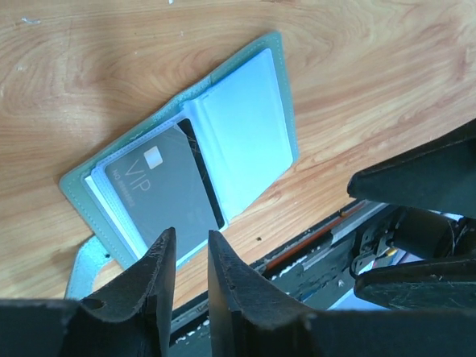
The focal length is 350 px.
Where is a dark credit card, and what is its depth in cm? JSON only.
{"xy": [159, 179], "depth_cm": 19.8}
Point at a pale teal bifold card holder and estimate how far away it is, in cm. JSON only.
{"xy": [237, 105], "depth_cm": 21.1}
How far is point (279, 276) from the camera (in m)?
0.343
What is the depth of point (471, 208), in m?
0.156
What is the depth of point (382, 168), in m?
0.154
